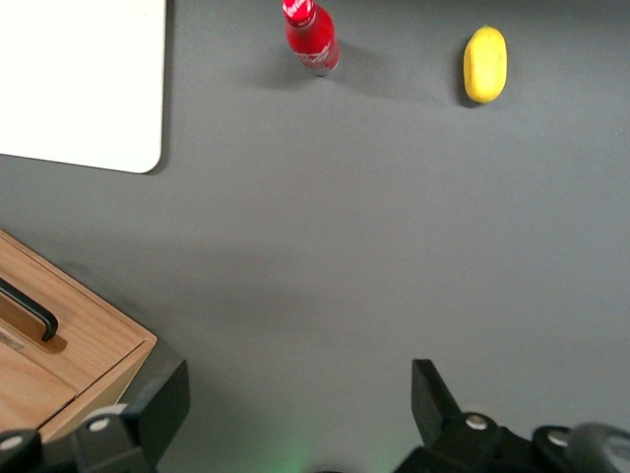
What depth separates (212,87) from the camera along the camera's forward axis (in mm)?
522

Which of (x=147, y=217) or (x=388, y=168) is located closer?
(x=388, y=168)

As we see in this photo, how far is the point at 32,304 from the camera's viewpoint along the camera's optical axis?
0.472 m

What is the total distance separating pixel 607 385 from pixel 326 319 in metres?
0.438

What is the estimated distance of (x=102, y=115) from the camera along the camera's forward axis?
1.772ft

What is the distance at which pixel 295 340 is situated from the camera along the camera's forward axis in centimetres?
59.3

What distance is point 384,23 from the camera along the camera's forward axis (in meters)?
0.487

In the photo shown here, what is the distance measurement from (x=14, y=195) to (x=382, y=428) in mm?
686

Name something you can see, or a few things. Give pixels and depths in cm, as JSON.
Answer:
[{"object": "cream-white tray", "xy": [80, 80], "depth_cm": 53.2}, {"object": "wooden two-drawer cabinet", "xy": [59, 346], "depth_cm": 48.2}, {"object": "coke bottle", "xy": [310, 37], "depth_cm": 37.0}]

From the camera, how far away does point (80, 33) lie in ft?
1.701

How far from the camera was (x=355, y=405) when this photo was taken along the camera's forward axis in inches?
24.00

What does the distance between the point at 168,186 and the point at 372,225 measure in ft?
0.995

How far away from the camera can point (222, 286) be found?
1.913 feet

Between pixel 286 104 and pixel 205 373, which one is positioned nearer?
pixel 286 104

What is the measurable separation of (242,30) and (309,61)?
0.466 feet

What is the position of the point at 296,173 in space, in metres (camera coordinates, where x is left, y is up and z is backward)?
(0.032, 0.089, -0.538)

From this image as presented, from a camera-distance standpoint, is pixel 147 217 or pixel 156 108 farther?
pixel 147 217

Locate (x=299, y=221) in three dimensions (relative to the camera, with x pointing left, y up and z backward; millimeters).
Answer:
(29, 23, -552)
